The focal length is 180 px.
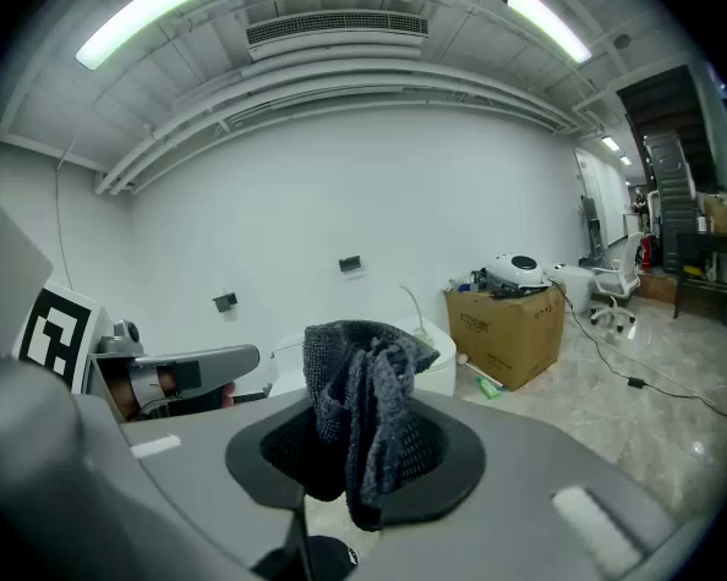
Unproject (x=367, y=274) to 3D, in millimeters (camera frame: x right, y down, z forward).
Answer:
(38, -138, 1600)

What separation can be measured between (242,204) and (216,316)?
105.5 cm

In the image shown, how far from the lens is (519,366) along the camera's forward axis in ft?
3.258

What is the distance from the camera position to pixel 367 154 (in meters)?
1.449

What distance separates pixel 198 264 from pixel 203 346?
32.32 inches

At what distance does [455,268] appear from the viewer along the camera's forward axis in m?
1.704

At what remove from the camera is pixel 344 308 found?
1611 mm

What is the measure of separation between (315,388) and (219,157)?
7.184 feet

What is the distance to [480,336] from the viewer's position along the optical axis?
1.301 m

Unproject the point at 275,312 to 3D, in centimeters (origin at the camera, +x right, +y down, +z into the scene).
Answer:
(-76.9, 19.4, 152.5)

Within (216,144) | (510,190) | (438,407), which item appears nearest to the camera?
(438,407)

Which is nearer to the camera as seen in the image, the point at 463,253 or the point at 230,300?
the point at 230,300

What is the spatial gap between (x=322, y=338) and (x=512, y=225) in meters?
2.507

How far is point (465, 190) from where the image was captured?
160.8cm

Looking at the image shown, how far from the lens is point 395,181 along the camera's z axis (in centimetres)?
151.6

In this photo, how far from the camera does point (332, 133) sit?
4.508ft

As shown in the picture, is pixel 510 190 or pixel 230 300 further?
pixel 510 190
